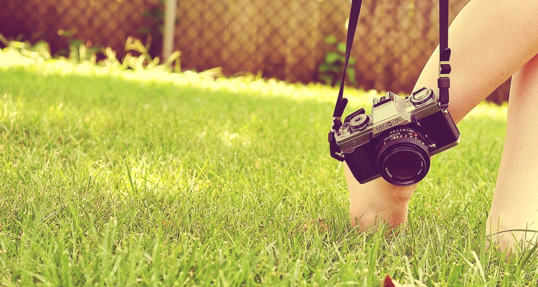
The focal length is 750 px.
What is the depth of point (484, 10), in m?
0.871
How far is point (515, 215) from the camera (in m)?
0.903
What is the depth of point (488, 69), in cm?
86.3
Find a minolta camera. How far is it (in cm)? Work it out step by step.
Location: (396, 137)
Endpoints: (341, 156), (451, 118)
Span in the image = sqrt((451 - 341)^2 + (156 - 118)^2) = 116 px
Physical span ≈ 13.2 cm
Depth = focal length * physical span / span in the image = 750 * 13.2 / 116 = 85.3 cm
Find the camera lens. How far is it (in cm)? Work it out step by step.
Location: (403, 157)
Endpoints: (401, 186), (406, 127)
Span in the image = sqrt((406 - 401)^2 + (186 - 127)^2) = 59 px
Physical span ≈ 6.6 cm
Depth = focal length * physical span / span in the image = 750 * 6.6 / 59 = 83.9 cm
